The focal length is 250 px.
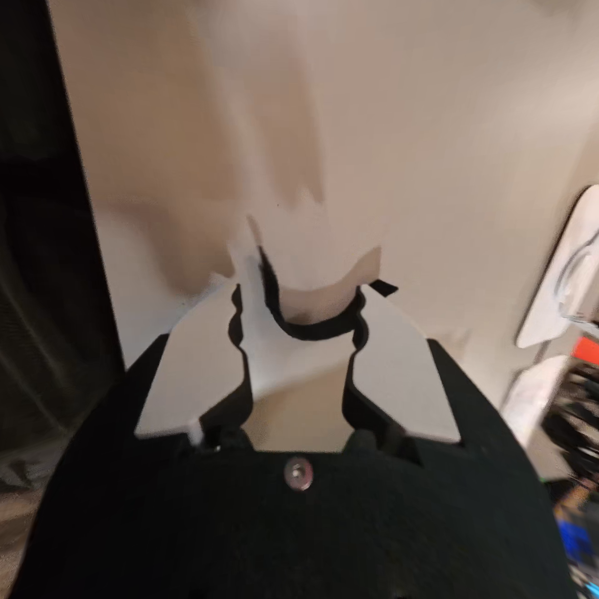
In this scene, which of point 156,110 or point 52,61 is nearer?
point 156,110

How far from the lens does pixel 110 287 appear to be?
0.12m

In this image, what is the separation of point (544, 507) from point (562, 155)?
0.35 meters

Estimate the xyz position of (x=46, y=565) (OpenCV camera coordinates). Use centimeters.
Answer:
(-4.2, 4.4, 4.2)

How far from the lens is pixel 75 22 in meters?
0.09

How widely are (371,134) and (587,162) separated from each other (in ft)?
1.03

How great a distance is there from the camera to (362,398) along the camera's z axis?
7.0 centimetres

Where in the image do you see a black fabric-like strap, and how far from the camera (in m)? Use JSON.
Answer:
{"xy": [311, 327], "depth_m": 0.184}

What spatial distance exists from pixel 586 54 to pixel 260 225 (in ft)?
1.06

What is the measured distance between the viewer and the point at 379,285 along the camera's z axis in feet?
0.66

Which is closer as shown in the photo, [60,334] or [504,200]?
[60,334]

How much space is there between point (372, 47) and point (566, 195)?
306 mm

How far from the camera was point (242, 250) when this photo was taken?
0.15m

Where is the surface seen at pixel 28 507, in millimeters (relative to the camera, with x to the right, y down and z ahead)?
(-894, 687, 830)

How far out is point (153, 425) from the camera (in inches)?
2.45

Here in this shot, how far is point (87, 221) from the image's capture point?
0.564ft

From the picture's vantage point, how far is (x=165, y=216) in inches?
4.83

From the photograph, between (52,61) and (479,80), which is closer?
(52,61)
